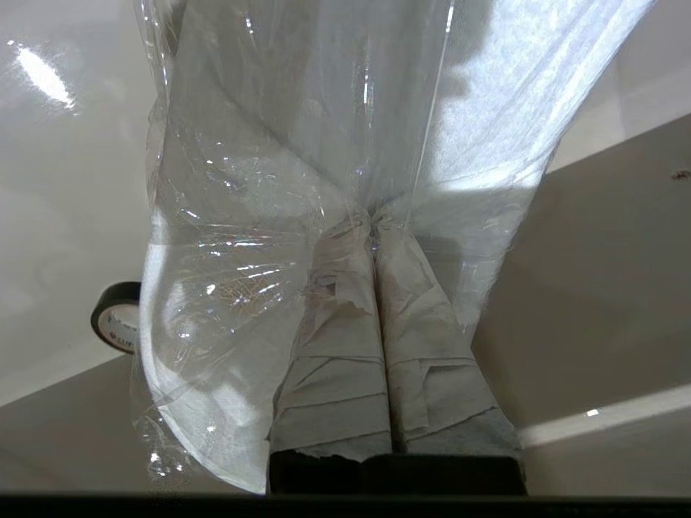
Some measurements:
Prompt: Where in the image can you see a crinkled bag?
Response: <272, 143>

